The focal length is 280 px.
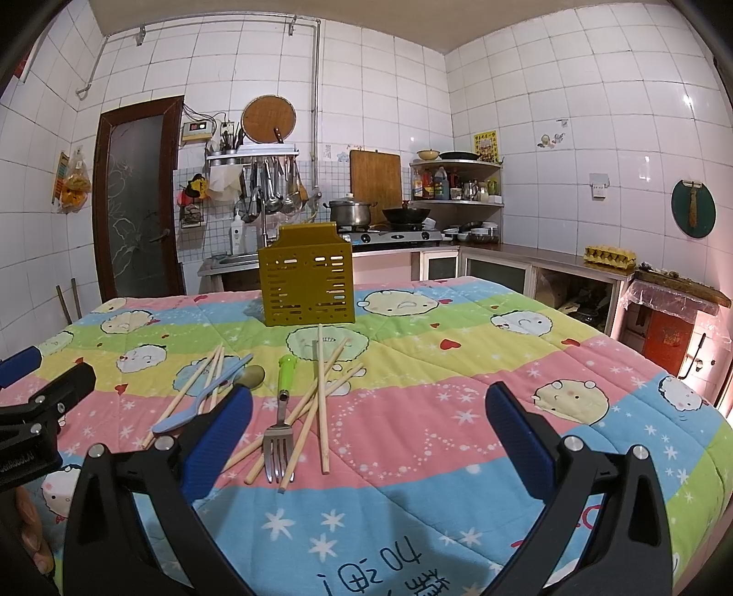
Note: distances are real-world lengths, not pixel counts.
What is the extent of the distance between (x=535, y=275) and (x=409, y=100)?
5.799 feet

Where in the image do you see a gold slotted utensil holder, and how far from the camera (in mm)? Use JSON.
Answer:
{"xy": [307, 284], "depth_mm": 438}

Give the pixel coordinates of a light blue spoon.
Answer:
(193, 410)

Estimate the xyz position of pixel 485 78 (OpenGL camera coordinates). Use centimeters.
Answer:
(101.0, 190.0, -169.3)

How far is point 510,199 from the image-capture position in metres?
1.870

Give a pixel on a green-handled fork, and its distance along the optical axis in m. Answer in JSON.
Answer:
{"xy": [281, 412], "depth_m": 0.227}

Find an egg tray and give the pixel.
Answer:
[609, 256]

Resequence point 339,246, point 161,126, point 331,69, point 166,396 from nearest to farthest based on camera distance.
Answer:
point 166,396 < point 339,246 < point 161,126 < point 331,69

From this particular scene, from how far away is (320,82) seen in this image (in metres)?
1.552

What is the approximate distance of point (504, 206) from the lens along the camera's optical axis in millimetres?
1943

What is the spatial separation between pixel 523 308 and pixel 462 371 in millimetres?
223

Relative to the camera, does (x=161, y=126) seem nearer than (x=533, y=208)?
Yes

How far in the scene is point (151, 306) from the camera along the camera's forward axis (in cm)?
52.7

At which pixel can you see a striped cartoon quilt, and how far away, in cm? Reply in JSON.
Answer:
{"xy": [458, 366], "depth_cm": 29.7}

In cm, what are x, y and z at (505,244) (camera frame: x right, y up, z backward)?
(106.5, 44.0, -197.1)

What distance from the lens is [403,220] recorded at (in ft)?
5.610

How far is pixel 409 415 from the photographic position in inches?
8.94

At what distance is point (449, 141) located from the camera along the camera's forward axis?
221.2cm

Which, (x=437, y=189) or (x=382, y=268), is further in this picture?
(x=437, y=189)

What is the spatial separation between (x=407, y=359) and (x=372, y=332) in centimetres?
9.8

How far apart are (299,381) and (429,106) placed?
2.590 meters

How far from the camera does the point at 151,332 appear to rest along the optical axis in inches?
15.58
